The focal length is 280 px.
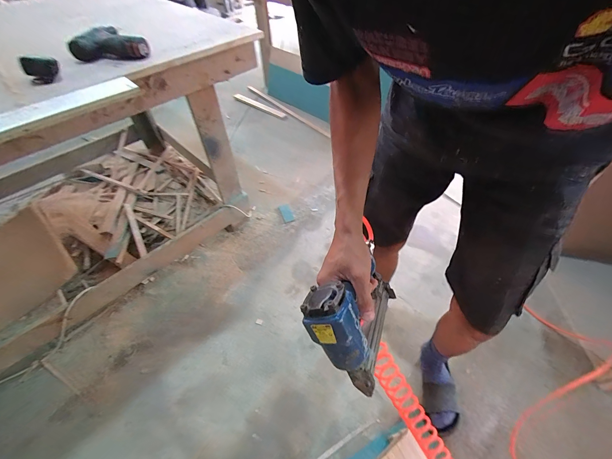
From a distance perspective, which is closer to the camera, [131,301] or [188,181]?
[131,301]

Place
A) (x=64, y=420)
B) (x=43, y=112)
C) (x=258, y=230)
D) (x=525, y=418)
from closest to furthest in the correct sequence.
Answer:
(x=43, y=112) → (x=525, y=418) → (x=64, y=420) → (x=258, y=230)

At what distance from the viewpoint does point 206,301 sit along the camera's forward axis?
1181 millimetres

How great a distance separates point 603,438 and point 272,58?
2585 millimetres

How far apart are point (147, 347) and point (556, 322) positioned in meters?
1.575

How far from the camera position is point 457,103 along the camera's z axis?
11.61 inches

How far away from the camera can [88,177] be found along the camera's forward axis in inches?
66.67

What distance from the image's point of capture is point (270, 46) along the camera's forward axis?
2101 mm

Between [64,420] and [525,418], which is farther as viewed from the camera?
[64,420]

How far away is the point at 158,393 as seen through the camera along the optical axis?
37.41 inches

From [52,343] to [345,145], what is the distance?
4.204 feet

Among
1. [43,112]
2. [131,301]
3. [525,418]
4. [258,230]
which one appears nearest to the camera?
[43,112]

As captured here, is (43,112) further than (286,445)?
No

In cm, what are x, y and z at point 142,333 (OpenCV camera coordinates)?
(-62.6, 39.9, 108.1)

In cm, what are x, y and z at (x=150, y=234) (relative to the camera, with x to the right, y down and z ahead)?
(-71.9, 2.3, 130.4)

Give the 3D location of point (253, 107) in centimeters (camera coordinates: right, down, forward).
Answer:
(-37.2, -86.3, 199.0)

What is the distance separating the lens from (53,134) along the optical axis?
65.6 centimetres

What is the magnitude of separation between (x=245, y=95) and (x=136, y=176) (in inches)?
40.08

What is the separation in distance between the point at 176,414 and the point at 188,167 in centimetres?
124.4

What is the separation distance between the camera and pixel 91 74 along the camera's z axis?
657 millimetres

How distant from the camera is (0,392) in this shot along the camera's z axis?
96.2cm

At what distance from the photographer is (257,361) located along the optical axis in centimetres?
101.1

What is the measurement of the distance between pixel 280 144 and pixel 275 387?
1.385m
